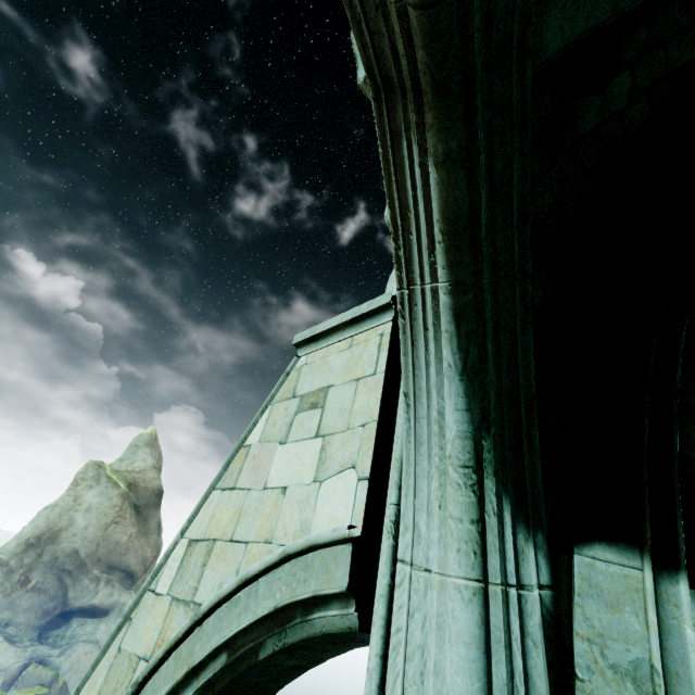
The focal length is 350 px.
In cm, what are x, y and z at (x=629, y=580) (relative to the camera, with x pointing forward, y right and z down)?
(119, 97, 80)

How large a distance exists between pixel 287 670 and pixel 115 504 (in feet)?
146

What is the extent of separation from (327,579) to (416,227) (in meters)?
1.88

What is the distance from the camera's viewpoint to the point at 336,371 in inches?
122

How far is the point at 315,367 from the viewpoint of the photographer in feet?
11.1

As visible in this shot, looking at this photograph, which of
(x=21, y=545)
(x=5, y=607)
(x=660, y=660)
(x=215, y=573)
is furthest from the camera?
(x=21, y=545)

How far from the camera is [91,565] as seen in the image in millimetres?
32969

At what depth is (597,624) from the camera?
1181mm

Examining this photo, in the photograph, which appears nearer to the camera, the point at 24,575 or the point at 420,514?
the point at 420,514

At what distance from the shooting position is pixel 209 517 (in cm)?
310

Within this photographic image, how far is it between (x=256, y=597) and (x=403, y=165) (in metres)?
2.55

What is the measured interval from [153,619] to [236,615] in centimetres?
115

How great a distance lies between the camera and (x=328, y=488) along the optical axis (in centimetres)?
236

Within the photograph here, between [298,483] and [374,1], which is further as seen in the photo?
[298,483]

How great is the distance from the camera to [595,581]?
1.25 meters

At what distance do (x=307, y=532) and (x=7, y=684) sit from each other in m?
39.4

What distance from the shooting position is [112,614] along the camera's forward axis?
104 feet

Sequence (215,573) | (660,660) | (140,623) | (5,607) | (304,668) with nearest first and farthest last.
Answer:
(660,660), (304,668), (215,573), (140,623), (5,607)

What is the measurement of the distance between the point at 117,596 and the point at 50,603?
5.17 meters

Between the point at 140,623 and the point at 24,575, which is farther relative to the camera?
the point at 24,575

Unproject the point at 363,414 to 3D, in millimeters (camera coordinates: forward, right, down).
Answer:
(2557, 116, 491)

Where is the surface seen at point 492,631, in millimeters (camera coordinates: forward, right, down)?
(1111, 464, 908)

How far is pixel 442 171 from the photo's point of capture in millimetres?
1243
